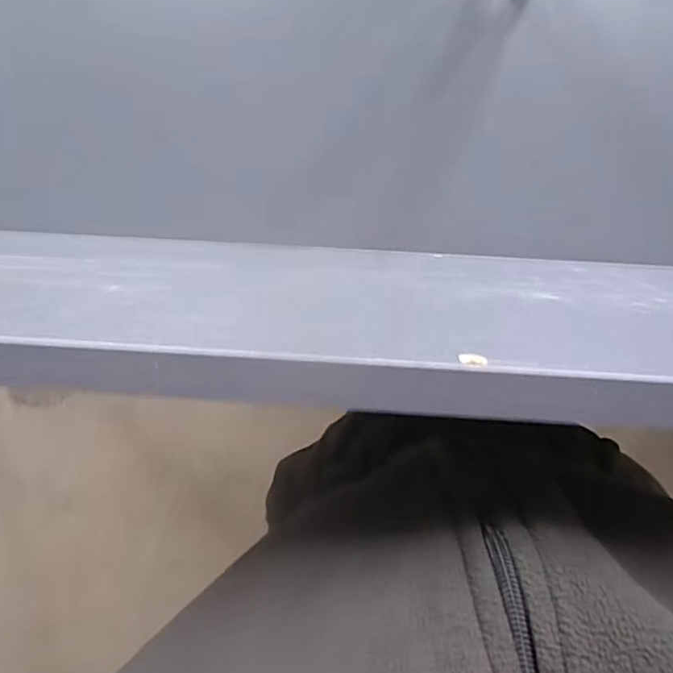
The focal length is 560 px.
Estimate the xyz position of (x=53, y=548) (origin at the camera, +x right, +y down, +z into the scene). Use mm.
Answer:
(-703, 512, 1635)

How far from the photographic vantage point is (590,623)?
0.652ft

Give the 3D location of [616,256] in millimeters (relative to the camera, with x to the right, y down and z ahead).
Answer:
(362, -107, 669)

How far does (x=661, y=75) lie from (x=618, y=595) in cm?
61.9

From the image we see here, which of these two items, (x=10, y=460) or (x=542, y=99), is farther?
(x=10, y=460)

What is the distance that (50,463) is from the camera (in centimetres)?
163.1

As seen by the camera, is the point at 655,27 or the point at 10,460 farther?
the point at 10,460

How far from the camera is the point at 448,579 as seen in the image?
21.9cm

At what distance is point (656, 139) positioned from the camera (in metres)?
0.608

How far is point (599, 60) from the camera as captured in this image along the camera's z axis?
596mm

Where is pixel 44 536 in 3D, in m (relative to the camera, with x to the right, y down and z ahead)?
(-0.727, 0.482, 1.634)

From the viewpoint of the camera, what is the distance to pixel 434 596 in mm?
216

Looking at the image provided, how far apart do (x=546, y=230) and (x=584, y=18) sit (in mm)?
259

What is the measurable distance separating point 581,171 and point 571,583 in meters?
0.582

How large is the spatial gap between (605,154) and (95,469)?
146.1 cm

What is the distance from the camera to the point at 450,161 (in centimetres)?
67.7

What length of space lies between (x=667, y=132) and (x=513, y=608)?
61.8cm

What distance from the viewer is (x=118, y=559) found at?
5.238ft

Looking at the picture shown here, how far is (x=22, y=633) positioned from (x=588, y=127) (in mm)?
1739

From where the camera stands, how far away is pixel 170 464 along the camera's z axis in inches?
61.04
